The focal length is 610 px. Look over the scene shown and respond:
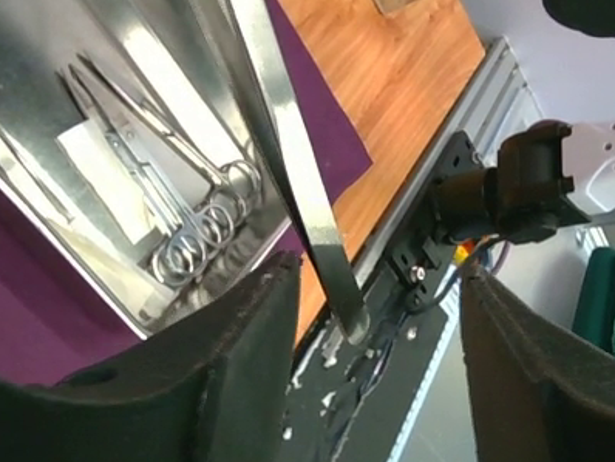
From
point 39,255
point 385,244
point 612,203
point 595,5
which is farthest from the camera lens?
point 385,244

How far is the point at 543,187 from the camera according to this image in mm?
461

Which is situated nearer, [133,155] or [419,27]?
[133,155]

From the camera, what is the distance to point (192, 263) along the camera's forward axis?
374 mm

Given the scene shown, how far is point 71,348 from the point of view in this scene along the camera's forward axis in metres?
0.321

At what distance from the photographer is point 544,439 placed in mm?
70

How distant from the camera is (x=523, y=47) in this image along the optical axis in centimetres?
75.5

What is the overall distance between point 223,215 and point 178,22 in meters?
0.123

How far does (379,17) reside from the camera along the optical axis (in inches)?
22.09

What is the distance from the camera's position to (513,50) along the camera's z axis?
30.10 inches

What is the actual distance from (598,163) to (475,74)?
29.2 centimetres

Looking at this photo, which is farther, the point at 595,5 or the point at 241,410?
the point at 595,5

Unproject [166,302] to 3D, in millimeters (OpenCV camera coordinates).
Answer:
(-79, 40, 359)

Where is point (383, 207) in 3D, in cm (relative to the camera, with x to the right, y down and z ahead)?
(6.7, -2.0, 52.4)

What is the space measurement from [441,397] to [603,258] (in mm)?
409

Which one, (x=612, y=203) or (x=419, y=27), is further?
(x=419, y=27)

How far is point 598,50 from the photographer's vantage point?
712 millimetres

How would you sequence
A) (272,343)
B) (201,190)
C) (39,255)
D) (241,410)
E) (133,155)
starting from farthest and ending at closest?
1. (201,190)
2. (133,155)
3. (39,255)
4. (272,343)
5. (241,410)

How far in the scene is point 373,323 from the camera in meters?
0.491

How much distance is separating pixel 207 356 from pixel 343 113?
16.73 inches

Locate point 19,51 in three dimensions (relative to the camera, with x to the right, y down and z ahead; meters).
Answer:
(-0.147, -0.092, 0.321)

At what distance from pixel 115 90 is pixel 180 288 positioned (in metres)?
0.120
